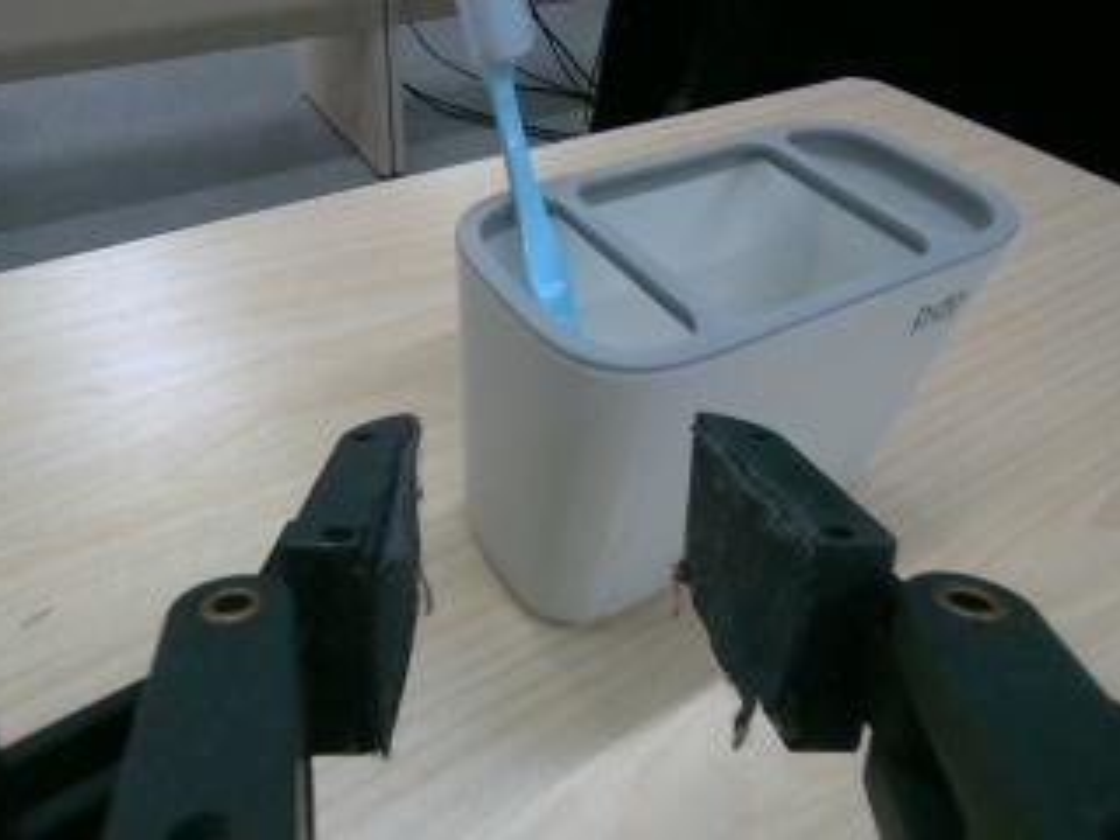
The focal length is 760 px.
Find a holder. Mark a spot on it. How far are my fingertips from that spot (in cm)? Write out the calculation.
Where the fingertips would meet: at (561, 471), depth ≈ 11.4 cm
Holder: at (733, 369), depth ≈ 16.7 cm
Ahead = object depth - fingertip depth = 16.7 - 11.4 = 5.3 cm
Right of the fingertips ≈ 4.2 cm
Down from the fingertips ≈ -1.9 cm
Total distance = sqrt(ahead^2 + right^2 + down^2) = sqrt(5.3^2 + 4.2^2 + (-1.9)^2) = 7.0 cm
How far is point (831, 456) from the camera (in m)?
0.240
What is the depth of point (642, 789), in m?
0.204
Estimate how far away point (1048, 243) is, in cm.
41.8
